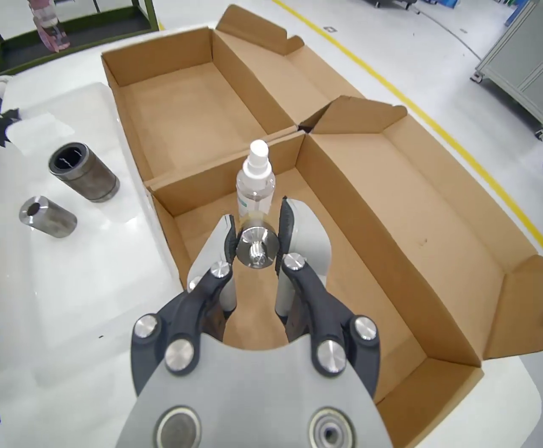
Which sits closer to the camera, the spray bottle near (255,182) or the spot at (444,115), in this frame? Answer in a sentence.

Between the spray bottle near (255,182) and the spot at (444,115), the one more in the foreground is the spray bottle near (255,182).

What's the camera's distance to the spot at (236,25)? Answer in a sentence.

The spot at (236,25) is at a depth of 38.9 centimetres.

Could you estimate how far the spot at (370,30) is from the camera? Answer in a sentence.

The estimated depth of the spot at (370,30) from the camera is 182.3 centimetres.

